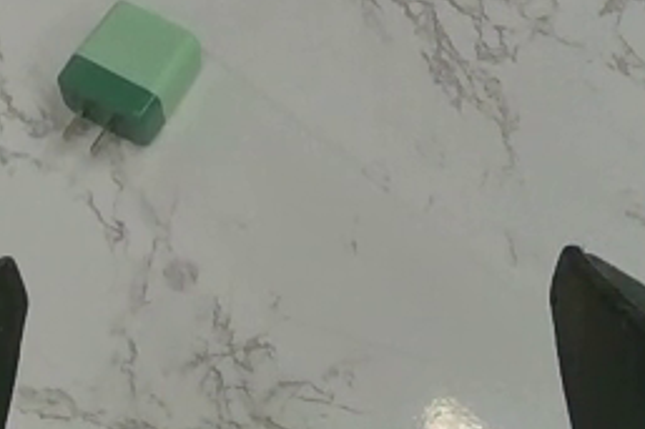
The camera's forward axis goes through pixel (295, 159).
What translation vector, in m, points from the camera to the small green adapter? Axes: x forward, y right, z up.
(0.379, -0.065, 0.031)
